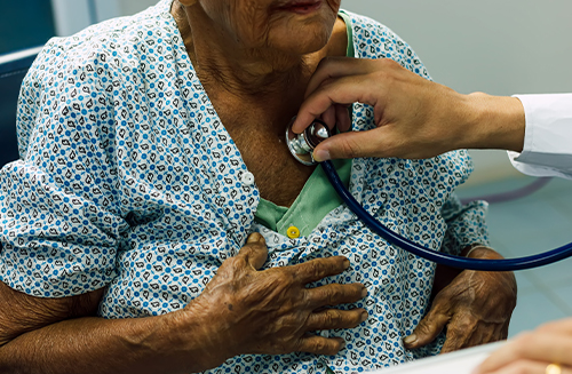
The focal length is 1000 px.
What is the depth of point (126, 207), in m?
0.894
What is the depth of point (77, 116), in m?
0.864
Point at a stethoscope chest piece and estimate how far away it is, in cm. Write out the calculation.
Position in the image: (307, 141)
Opposite edges: (293, 154), (324, 124)
Size in pixels = √((324 - 293)² + (154 - 124)²) = 43 px
Real size ≈ 4.1 cm
Distance from the camera = focal length × real size / size in pixels = 1000 × 4.1 / 43 = 95.3 cm
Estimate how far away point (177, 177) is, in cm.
90.3
